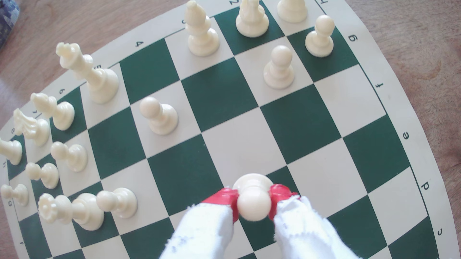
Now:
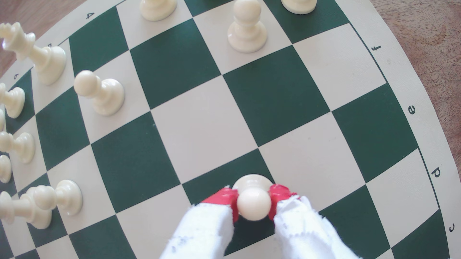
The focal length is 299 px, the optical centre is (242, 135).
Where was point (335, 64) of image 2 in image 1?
[346, 99]
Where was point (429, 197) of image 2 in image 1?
[419, 205]
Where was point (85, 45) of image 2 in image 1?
[137, 71]
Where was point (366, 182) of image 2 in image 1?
[368, 192]
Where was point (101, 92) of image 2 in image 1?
[161, 116]
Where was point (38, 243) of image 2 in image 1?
[84, 243]
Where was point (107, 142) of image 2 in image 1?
[163, 157]
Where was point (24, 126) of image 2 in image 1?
[75, 138]
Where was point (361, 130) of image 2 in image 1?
[365, 152]
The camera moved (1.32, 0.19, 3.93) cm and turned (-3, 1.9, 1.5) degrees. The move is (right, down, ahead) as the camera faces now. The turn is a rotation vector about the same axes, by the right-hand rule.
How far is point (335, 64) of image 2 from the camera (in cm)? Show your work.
Match in image 1: (346, 99)
Lens distortion: too large to triangulate
Depth: about 13.5 cm
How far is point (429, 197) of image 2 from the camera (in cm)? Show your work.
Match in image 1: (419, 205)
Lens distortion: too large to triangulate
Depth: about 12.2 cm
